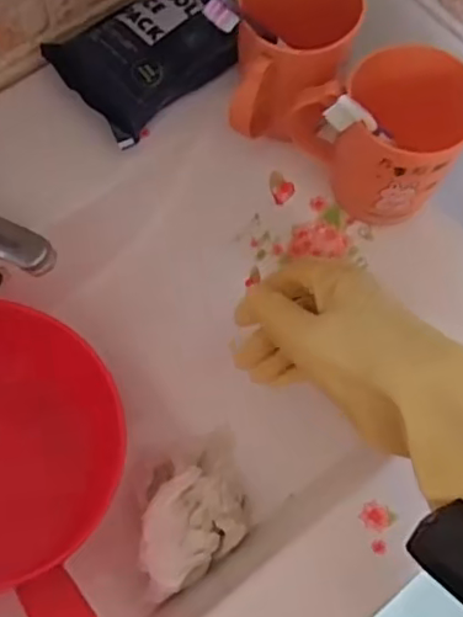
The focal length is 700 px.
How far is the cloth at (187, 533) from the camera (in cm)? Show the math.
Edges: (141, 568), (233, 484)
Actual size: about 8.7 cm
Size in the image = sqrt((233 - 141)^2 + (568 - 484)^2) = 125 px
Depth = focal length * actual size / size in the image = 700 * 8.7 / 125 = 48.7 cm
